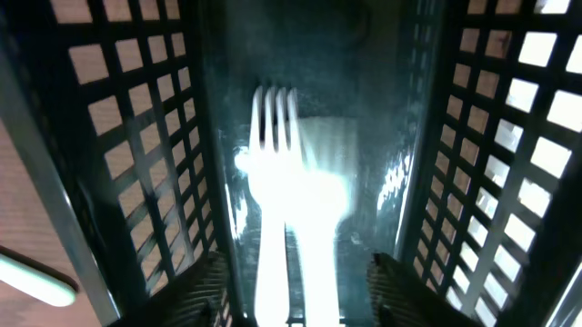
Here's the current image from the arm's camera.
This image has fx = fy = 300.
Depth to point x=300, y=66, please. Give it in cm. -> 12.5 cm
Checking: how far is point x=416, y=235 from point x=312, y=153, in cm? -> 7.0 cm
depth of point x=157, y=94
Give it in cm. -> 9.4 cm
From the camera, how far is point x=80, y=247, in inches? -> 2.7 in
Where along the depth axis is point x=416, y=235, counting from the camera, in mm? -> 152 mm
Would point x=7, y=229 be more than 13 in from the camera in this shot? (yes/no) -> no
